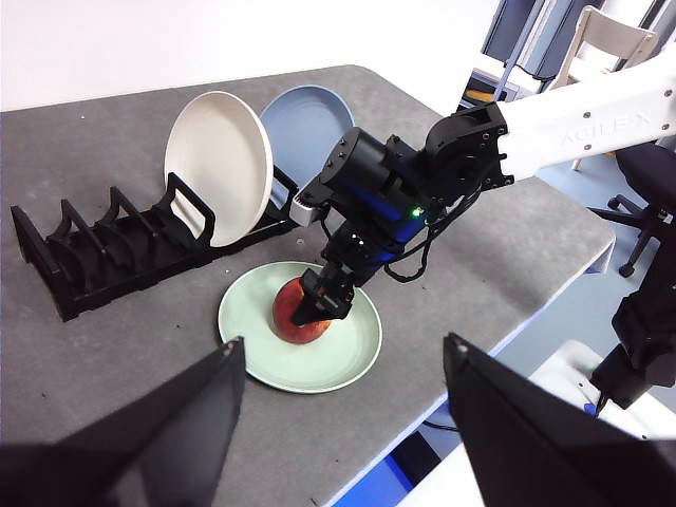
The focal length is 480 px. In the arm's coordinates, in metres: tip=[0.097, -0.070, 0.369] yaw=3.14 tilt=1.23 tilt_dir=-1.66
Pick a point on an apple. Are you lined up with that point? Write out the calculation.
Apple: pixel (287, 323)
Going straight down, the gripper lands: below the picture
Offset right in the picture ≈ 0.009 m
Offset up in the picture ≈ 0.289 m
Picture right, in the arm's axes = (cos(yaw), sin(yaw)) = (cos(3.14), sin(3.14)) = (-1.000, 0.002)
Picture up, in the arm's axes = (-sin(yaw), cos(yaw)) = (-0.002, -1.000)
Move = offset right · picture right + offset up · picture up = 0.009 · (-1.000, 0.002) + 0.289 · (-0.002, -1.000) = (-0.010, -0.289) m
Target = tip + move = (0.097, -0.070) + (-0.010, -0.289) = (0.087, -0.359) m
Length of the move = √((-0.010)² + (-0.289)²) = 0.289 m
Lined up (within 0.02 m)? 0.289 ≥ 0.02, so no
